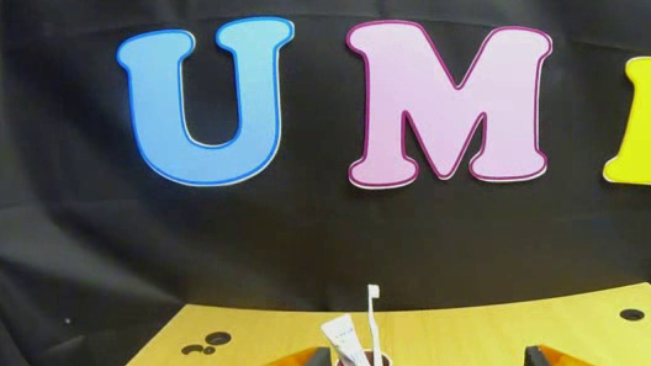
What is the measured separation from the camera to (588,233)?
65.1 cm

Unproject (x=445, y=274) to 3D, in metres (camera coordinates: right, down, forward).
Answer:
(0.225, 0.202, 0.717)

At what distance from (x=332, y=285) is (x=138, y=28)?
2.200ft

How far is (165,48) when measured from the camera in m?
0.637

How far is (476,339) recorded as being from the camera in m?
0.616

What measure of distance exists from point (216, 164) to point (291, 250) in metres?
0.225

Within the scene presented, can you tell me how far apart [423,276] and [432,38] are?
495 millimetres

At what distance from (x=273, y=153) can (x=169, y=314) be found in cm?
49.8

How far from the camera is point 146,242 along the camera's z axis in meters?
0.756

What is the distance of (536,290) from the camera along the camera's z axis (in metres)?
0.696

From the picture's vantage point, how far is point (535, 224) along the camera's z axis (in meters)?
0.662

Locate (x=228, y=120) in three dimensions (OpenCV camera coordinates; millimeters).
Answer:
(-170, -119, 661)

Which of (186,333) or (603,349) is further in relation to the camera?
(186,333)

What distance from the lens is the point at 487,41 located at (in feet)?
1.901

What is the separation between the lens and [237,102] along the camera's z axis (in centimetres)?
65.2

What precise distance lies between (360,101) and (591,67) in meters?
0.426

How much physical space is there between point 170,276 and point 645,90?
1.052 metres

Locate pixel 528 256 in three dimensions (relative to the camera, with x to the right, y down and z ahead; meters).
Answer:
(0.386, 0.168, 0.680)

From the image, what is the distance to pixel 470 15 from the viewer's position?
57.3 centimetres

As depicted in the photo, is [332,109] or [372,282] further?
[372,282]

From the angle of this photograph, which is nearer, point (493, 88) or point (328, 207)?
point (493, 88)
